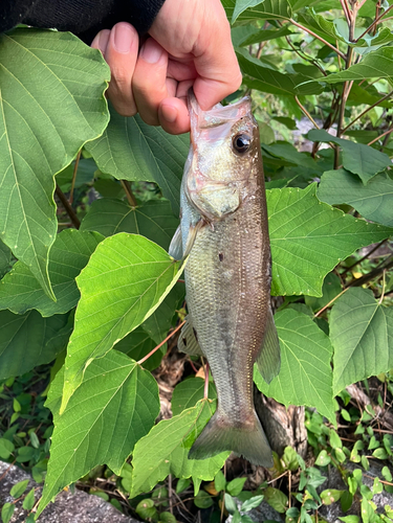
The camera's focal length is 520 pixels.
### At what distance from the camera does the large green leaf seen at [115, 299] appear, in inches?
approximately 13.5 in

